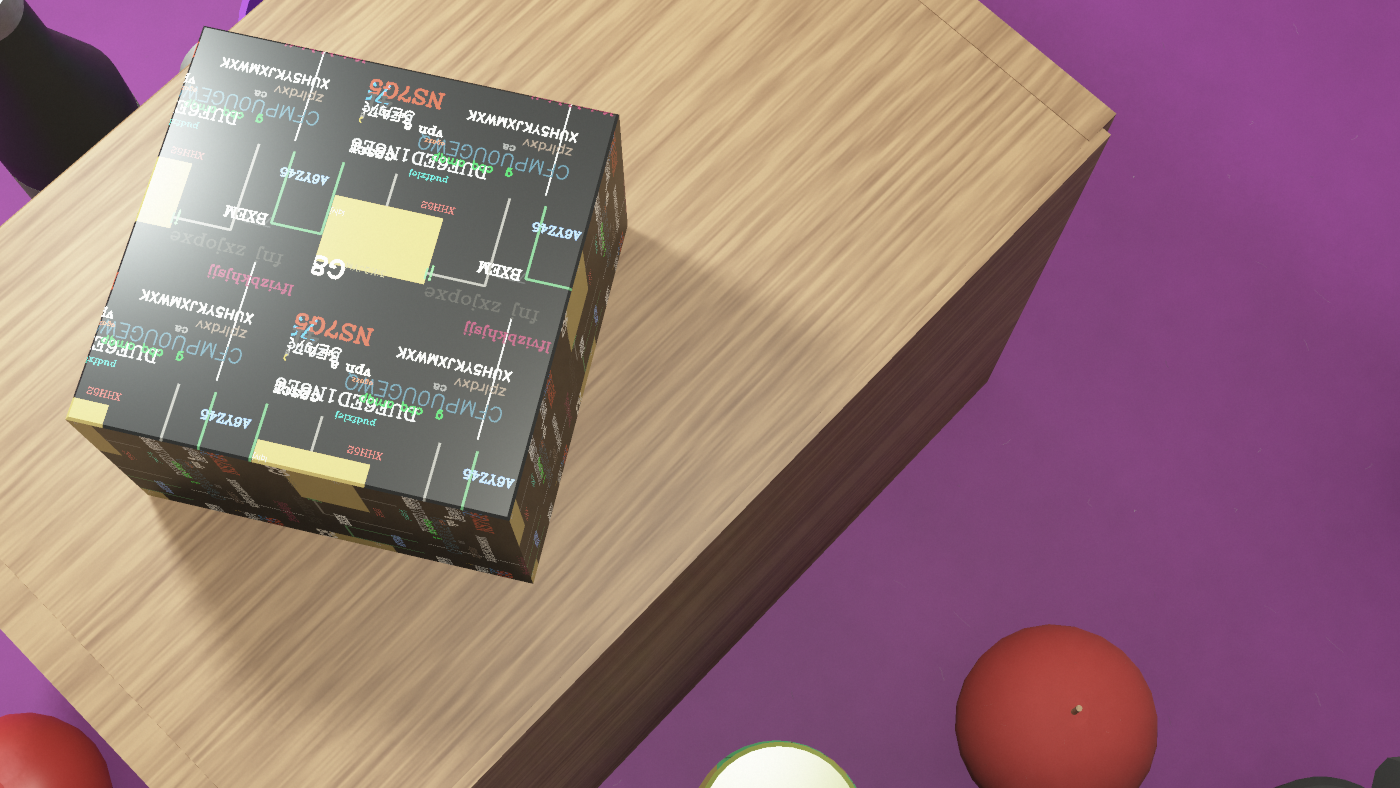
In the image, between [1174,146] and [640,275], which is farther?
[1174,146]

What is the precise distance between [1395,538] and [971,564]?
0.194 meters

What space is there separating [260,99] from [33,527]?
15.5cm

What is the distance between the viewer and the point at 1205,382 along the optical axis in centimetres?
86.7

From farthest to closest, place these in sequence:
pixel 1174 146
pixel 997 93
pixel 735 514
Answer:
1. pixel 1174 146
2. pixel 997 93
3. pixel 735 514

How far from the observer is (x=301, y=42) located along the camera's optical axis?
0.623 m

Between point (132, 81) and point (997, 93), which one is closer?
point (997, 93)

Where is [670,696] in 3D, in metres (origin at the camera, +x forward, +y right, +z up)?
(0.777, -0.012, -0.127)

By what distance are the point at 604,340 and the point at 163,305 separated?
144 mm

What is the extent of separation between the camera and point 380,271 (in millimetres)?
510

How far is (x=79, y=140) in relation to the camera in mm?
739

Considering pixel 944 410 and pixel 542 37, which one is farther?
pixel 944 410

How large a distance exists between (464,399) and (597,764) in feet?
0.951

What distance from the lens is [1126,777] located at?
748 millimetres

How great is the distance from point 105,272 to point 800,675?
0.366m

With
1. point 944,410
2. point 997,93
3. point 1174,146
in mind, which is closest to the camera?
point 997,93

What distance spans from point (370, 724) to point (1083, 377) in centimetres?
43.2

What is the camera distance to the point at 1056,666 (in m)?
0.752

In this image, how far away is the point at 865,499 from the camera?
2.690ft

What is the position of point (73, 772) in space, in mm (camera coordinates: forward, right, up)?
(754, -255, -154)

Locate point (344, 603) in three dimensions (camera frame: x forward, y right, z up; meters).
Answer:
(0.565, -0.108, -0.064)

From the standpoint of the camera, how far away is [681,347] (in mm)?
591

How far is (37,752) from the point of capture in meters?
0.750
